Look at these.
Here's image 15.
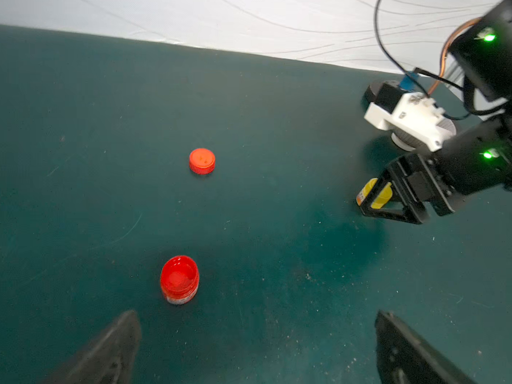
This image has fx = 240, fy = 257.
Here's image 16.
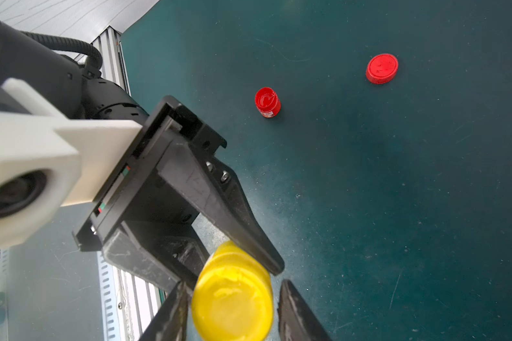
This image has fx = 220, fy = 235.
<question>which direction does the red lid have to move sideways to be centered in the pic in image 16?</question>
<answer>left</answer>
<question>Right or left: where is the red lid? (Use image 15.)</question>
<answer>left</answer>
